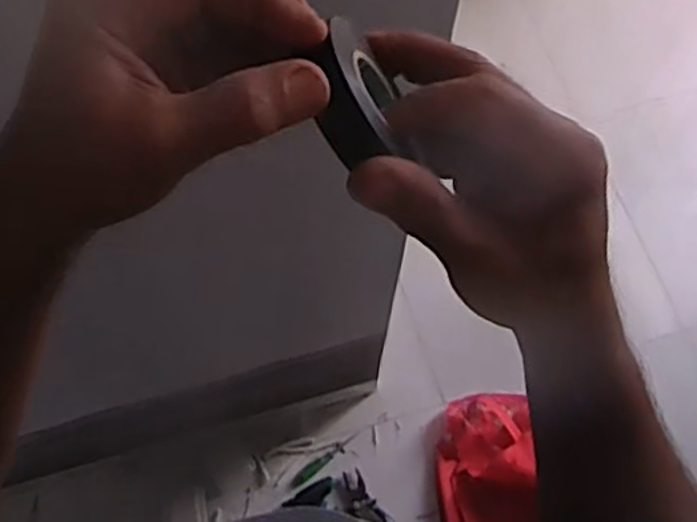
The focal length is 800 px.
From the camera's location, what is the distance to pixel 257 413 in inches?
59.84

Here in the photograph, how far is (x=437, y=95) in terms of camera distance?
30.4 cm

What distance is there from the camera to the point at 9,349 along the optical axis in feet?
1.06

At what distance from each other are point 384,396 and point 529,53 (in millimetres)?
839

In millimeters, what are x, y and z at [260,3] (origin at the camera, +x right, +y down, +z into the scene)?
(-30, -88, 273)

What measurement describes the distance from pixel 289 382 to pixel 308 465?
0.546 feet

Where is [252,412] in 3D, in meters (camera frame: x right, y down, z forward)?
(-0.182, 0.287, 1.516)

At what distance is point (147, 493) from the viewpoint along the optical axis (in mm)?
1478

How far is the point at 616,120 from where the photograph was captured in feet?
6.22

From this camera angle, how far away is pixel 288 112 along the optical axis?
10.72 inches

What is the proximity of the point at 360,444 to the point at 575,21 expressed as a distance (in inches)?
41.48

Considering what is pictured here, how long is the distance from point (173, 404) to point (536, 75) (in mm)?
1075

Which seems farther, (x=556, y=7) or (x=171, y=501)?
(x=556, y=7)

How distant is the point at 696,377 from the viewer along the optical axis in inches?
66.37

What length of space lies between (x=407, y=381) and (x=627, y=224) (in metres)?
0.59

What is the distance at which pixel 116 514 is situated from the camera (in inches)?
57.97

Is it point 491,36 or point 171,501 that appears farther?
point 491,36

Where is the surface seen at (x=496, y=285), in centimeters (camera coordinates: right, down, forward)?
(5.7, 1.0, 31.4)

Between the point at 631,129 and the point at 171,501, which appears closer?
the point at 171,501

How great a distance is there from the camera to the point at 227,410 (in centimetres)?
149.7

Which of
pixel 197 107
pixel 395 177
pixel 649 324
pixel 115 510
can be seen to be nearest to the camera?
pixel 197 107

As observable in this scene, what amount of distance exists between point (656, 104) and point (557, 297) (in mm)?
1747

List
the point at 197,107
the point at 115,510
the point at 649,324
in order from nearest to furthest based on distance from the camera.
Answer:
the point at 197,107
the point at 115,510
the point at 649,324
